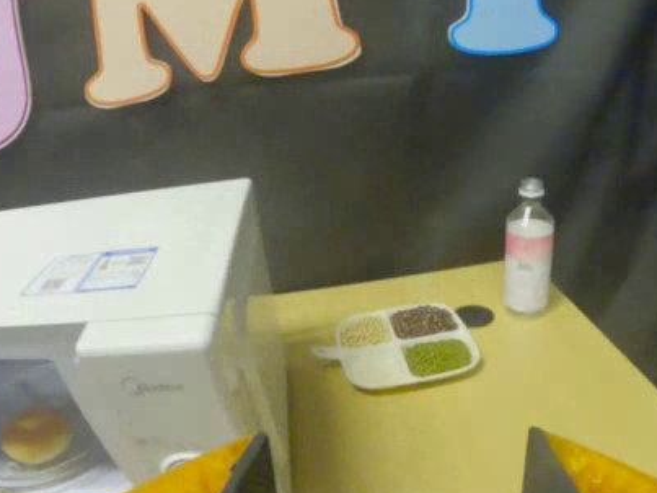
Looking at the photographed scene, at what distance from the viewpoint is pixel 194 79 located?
2.027ft

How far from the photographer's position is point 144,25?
0.58 meters

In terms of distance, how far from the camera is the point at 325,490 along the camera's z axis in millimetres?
420

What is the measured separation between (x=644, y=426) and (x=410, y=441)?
0.23 m

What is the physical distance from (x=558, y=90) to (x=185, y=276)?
59.1cm

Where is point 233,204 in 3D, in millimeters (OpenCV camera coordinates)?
(-82, -40, 440)

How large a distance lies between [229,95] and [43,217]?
0.30 metres

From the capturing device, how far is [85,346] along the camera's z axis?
260mm

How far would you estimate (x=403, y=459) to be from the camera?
0.44 meters

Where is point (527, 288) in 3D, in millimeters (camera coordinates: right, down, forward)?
(243, 60, 604)

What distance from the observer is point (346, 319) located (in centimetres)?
66.5

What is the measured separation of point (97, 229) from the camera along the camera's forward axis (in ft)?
1.36

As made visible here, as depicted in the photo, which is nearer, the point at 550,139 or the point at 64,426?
the point at 64,426

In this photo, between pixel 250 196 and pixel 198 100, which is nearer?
pixel 250 196

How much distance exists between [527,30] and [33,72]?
2.231 ft

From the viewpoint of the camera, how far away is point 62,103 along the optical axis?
61.7cm

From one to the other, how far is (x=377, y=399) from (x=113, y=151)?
1.611 ft

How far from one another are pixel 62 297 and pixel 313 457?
290mm

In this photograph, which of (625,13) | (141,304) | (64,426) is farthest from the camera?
(625,13)

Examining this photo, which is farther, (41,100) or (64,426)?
(41,100)

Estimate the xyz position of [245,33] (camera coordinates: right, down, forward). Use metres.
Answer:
(-0.110, -0.298, 0.594)

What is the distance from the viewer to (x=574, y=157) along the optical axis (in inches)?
27.23

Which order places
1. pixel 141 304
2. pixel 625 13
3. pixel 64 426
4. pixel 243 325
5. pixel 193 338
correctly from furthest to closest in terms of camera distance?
pixel 625 13, pixel 64 426, pixel 243 325, pixel 141 304, pixel 193 338
